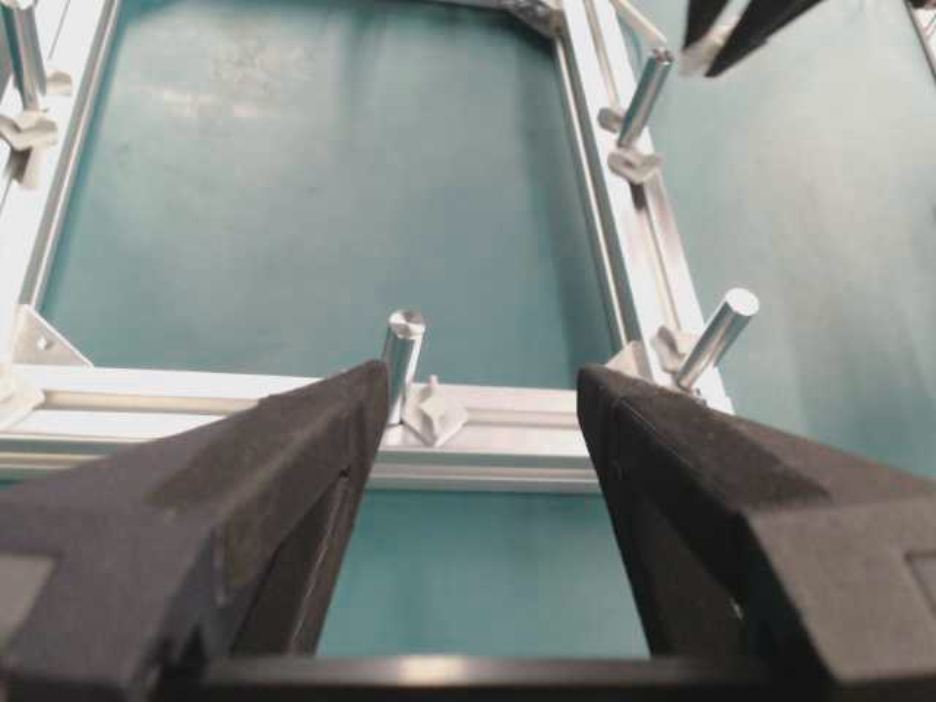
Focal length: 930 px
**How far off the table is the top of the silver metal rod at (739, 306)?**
8.0 centimetres

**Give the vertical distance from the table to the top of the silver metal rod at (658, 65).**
8.2 centimetres

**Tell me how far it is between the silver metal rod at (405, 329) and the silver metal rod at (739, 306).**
12.3 centimetres

